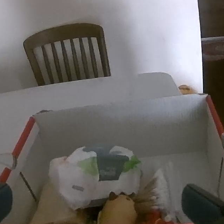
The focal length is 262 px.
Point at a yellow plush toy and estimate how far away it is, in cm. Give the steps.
Location: (120, 210)
Opposite edges: (100, 211), (136, 211)
Apparent size = 136 - 100 = 36 px
Actual size ≈ 4.3 cm
Distance from the camera = focal length * actual size / apparent size = 262 * 4.3 / 36 = 31.3 cm
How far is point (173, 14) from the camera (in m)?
1.24
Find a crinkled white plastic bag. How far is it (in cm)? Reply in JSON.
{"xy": [97, 173], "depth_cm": 30.0}
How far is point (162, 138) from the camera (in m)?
0.41
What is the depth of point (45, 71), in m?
1.45
